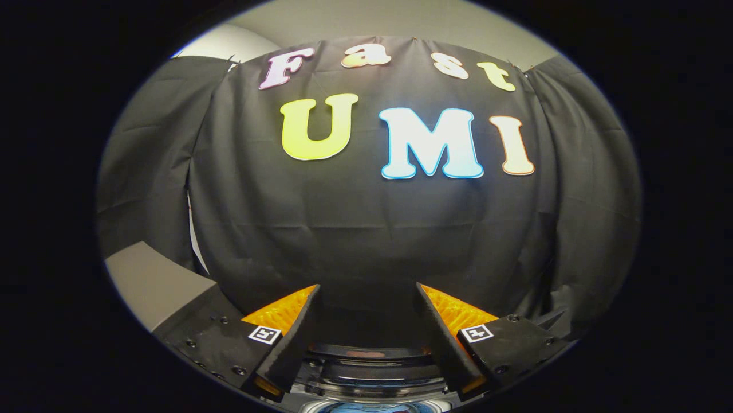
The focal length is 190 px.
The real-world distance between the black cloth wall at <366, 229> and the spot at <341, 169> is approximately 261 millimeters.
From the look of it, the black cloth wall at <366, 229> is 655 millimeters from the camera.
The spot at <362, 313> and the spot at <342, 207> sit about 521 millimeters from each other.
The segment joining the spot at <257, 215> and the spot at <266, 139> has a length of 365 millimeters.
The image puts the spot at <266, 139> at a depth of 626 millimeters.
